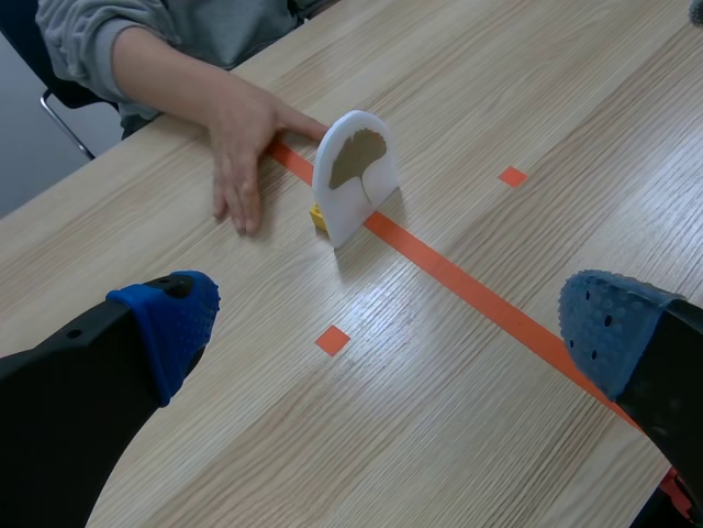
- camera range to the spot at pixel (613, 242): 0.321 metres
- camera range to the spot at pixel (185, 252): 0.394 metres
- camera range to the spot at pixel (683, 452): 0.077 metres
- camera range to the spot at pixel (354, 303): 0.337 metres
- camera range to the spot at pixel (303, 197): 0.400 metres
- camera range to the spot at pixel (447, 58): 0.454 metres
